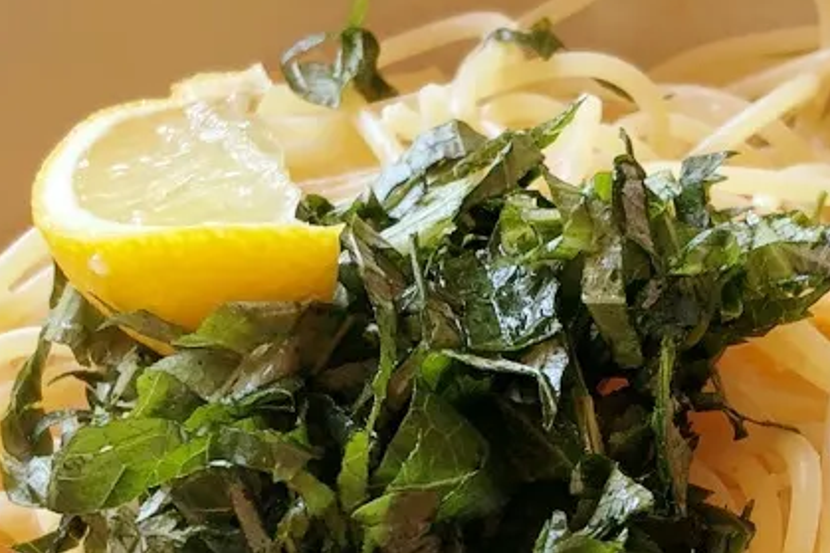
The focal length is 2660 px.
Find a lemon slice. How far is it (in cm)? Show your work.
Location: (181, 209)
Endpoints: (38, 177), (339, 240)
Size in the image = √((339 − 38)² + (240 − 177)²) = 308 px
Physical size ≈ 3.5 cm
Depth = focal length × physical size / size in the image = 2660 × 3.5 / 308 = 30.2 cm
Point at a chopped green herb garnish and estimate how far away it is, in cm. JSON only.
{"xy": [418, 458], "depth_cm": 28.1}
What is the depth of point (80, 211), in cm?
30.4
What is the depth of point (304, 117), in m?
0.345
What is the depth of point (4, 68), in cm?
35.9
